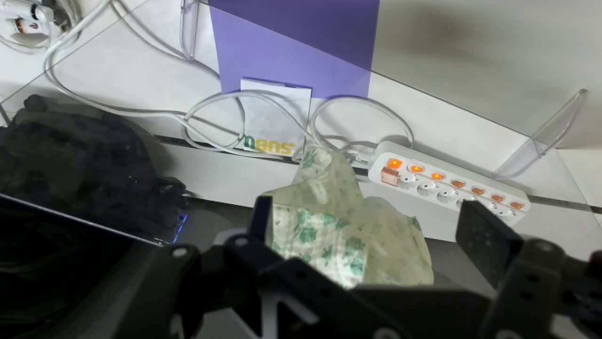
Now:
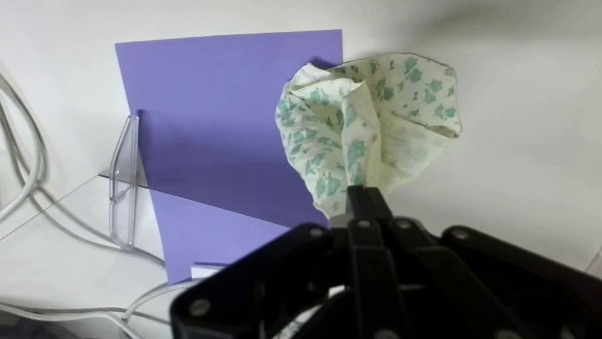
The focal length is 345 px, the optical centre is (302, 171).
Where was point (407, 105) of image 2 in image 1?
out of view
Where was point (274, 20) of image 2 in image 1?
out of view
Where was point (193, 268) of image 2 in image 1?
[242, 81]
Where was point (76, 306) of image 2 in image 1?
[147, 107]
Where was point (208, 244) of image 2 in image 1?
[255, 61]
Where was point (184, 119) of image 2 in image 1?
out of view
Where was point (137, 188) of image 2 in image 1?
[199, 4]
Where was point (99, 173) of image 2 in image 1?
out of view
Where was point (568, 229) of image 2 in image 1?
[556, 72]
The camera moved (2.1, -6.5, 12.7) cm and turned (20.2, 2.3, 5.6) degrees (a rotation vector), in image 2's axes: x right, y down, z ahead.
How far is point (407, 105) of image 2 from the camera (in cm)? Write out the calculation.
Same point in image 1: out of view, so can't triangulate
Depth ~ 39.3 cm
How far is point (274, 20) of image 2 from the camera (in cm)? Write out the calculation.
Same point in image 1: out of view, so can't triangulate
Depth ~ 37.3 cm
